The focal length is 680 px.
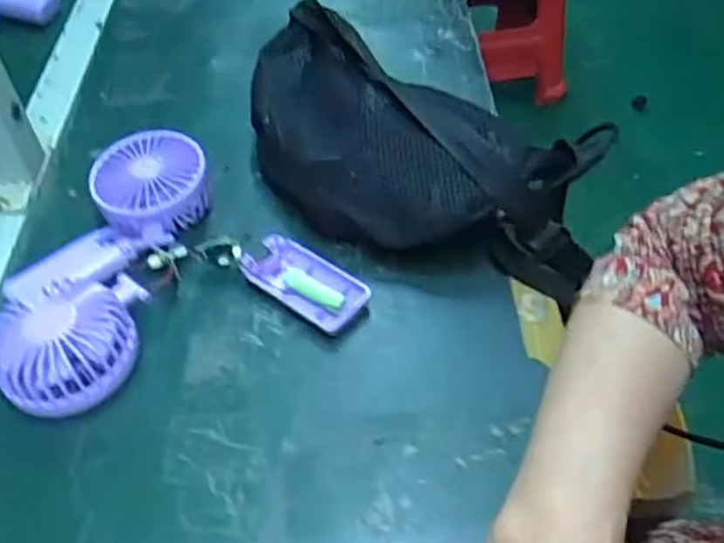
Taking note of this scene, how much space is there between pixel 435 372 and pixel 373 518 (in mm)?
108

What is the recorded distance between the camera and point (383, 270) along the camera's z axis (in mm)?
506

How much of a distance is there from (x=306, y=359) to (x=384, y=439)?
81 mm

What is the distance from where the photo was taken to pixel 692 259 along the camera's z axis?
339 millimetres

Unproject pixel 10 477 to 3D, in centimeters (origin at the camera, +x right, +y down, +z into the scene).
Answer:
(-21.0, 12.4, 40.9)

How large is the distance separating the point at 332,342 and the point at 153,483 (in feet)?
0.477

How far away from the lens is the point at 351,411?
0.433 meters

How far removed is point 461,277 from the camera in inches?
19.60

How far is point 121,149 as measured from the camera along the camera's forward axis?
0.542 meters

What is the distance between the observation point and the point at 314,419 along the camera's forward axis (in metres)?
0.429

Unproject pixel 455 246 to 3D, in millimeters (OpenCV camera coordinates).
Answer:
(67, -18, 491)

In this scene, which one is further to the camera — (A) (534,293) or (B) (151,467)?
(A) (534,293)

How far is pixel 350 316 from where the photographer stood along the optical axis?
1.529 feet

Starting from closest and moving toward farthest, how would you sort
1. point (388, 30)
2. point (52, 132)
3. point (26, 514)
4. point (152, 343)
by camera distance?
point (26, 514), point (152, 343), point (52, 132), point (388, 30)

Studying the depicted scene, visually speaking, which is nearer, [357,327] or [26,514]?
[26,514]

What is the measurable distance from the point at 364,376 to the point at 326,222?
0.439ft

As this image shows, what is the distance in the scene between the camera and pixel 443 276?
500 mm

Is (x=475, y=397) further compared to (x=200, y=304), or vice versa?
(x=200, y=304)

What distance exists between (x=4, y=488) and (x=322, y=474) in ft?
0.619

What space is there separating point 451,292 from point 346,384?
10.7 centimetres

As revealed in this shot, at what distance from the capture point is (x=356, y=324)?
0.477 meters

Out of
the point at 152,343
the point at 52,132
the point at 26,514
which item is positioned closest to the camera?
the point at 26,514

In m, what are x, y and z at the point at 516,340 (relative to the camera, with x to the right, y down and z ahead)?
(0.104, 0.047, 0.462)
